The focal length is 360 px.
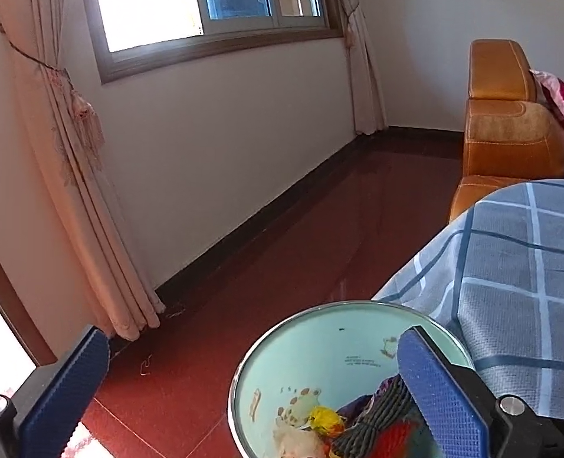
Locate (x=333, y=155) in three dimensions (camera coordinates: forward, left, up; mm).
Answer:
(2372, -342, 488)

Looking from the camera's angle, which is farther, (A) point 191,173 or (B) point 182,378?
(A) point 191,173

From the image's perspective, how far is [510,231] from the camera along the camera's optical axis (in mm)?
430

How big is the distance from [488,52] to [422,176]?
0.956 m

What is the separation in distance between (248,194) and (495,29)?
2123mm

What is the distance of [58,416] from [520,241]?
506 millimetres

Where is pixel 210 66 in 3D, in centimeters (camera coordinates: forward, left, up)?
(134.5, 28.0, 65.5)

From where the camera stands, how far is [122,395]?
993 millimetres

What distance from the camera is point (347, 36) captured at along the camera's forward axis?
7.465 feet

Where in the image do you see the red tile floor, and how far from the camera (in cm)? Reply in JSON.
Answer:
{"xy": [272, 264], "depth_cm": 156.9}

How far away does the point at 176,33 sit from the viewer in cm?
124.5

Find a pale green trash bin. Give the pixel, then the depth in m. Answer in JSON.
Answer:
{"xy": [311, 354], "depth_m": 0.398}

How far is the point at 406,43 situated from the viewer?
2.332 m

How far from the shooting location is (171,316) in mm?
1321

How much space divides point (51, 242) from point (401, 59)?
253.6 cm

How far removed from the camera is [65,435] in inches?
2.83

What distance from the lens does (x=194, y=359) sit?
1117mm

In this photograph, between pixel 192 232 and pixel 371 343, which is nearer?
pixel 371 343

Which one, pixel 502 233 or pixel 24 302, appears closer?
pixel 502 233
